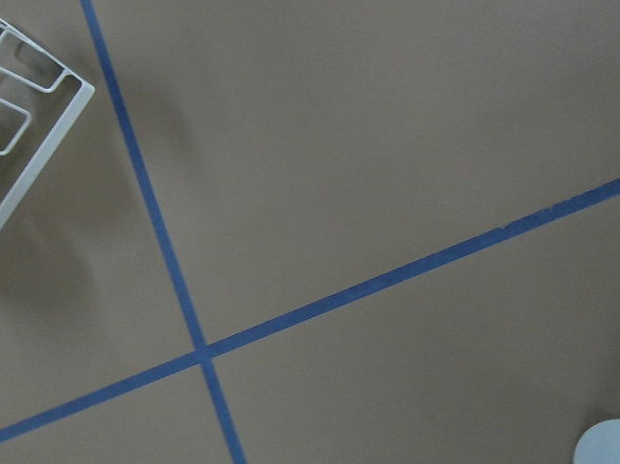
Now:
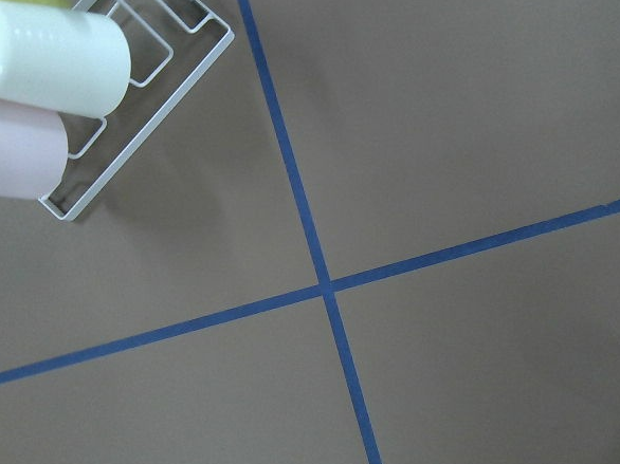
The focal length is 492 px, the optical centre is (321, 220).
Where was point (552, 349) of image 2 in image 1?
[460, 405]
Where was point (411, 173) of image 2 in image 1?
[283, 216]
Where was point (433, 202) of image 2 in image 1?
[310, 245]
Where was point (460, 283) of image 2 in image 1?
[347, 336]
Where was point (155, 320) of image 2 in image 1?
[29, 406]
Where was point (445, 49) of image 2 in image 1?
[309, 75]
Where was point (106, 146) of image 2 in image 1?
out of view
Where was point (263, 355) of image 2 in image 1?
[141, 437]
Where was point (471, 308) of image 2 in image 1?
[362, 363]
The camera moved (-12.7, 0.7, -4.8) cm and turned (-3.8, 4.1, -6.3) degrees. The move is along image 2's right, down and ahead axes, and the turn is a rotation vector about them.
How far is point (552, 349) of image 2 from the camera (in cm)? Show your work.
In image 1: (460, 405)
Lens distortion: small
With the camera's turn undone = (460, 405) rotated by (3.8, -4.1, 6.3) degrees = (402, 378)
Parallax in x = 402 - 552 = -150 px
Pixels from centre = 402 - 321 = 81 px
Depth = (focal length × move right - pixels from centre × move ahead) / parallax = (492 × (-12.7) - 81 × (-4.8)) / (-150) = (-6248.4 - (-388.8)) / (-150) = -5859.6 / (-150) = 39.1 cm
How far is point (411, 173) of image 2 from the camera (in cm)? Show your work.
In image 1: (283, 216)
Lens distortion: small
With the camera's turn undone = (283, 216) rotated by (3.8, -4.1, 6.3) degrees = (250, 177)
Parallax in x = 250 - 411 = -161 px
Pixels from centre = 250 - 321 = -71 px
Depth = (focal length × move right - pixels from centre × move ahead) / parallax = (492 × (-12.7) - (-71) × (-4.8)) / (-161) = (-6248.4 - 340.8) / (-161) = -6589.2 / (-161) = 40.9 cm
